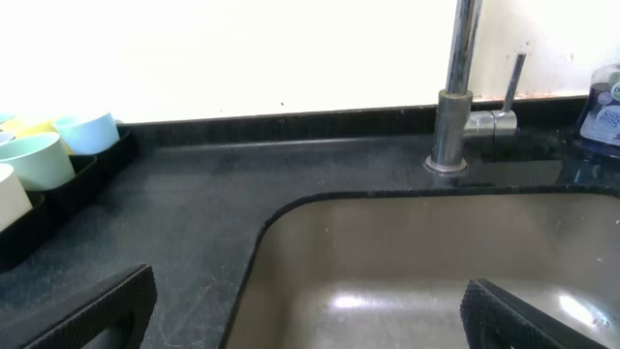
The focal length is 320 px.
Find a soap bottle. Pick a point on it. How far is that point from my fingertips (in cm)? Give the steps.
Where the fingertips would meet: at (309, 290), depth ≈ 9.7 cm
Soap bottle: at (597, 131), depth ≈ 40.1 cm
Ahead = object depth − fingertip depth = 40.1 − 9.7 = 30.4 cm
Right of the fingertips ≈ 36.7 cm
Down from the fingertips ≈ -9.3 cm
Straight-line distance = √(ahead² + right² + down²) = √(30.4² + 36.7² + (-9.3)²) = 48.6 cm
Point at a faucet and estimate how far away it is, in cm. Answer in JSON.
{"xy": [461, 124], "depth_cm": 36.9}
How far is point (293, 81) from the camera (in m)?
0.466
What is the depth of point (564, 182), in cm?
36.3
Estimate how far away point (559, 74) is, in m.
0.439
